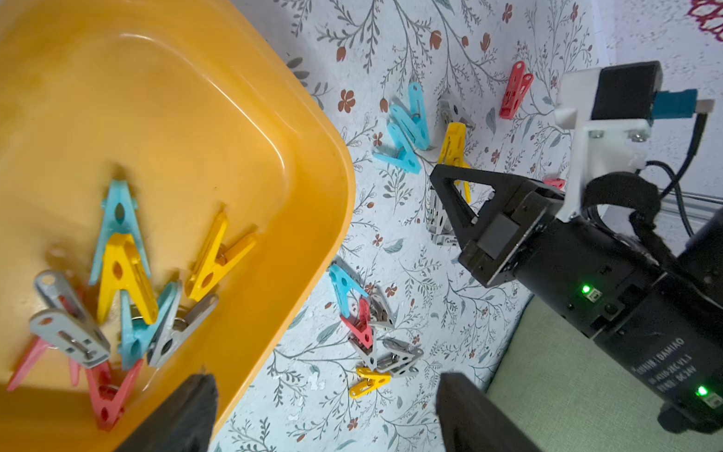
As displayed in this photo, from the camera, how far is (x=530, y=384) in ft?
1.901

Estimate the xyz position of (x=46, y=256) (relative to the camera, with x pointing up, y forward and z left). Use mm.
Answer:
(-15, 146, 163)

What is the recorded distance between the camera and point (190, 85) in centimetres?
16.4

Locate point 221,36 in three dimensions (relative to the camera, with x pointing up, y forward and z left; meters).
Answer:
(0.079, 0.131, 0.063)

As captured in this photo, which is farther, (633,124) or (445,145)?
(445,145)

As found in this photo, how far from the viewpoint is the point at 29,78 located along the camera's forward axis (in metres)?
0.122

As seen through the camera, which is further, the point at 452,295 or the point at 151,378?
the point at 452,295

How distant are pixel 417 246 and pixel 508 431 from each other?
287 millimetres

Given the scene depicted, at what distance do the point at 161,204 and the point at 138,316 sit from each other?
6.5 cm

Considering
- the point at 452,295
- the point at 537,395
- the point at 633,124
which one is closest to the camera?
the point at 633,124

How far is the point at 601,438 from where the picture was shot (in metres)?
0.524

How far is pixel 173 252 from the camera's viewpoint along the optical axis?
7.33 inches

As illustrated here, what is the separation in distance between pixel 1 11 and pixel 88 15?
0.046 m

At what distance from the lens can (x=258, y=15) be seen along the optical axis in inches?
7.10

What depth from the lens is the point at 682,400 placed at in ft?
0.586

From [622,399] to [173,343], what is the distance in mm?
649

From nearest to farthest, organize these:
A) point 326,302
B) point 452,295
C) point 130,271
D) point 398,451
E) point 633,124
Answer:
point 130,271 → point 633,124 → point 326,302 → point 452,295 → point 398,451

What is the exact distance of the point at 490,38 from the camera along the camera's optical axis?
1.066 feet

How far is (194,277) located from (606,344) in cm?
25.1

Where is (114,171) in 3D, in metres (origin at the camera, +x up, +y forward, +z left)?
(0.027, 0.154, 0.133)

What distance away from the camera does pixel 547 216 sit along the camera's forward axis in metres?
0.216

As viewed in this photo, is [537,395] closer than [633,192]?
No

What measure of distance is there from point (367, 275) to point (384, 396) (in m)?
0.184
